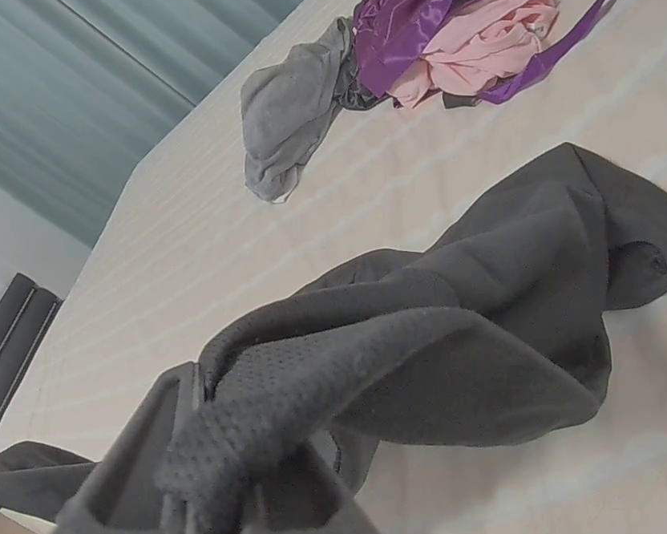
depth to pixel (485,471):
26 cm
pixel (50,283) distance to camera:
248 cm
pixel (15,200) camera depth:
235 cm
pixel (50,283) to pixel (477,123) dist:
295 cm
